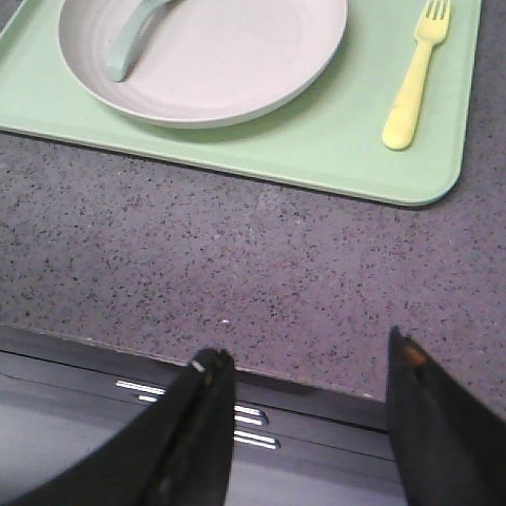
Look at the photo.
1. Q: in the tool frame, how should the end effector translate to align with the plate at (x=216, y=61)?
That's 2.8 inches left and 2.3 inches up.
2. Find the distance between the plate at (x=216, y=61) and the camera.
Roughly 16.4 inches from the viewpoint.
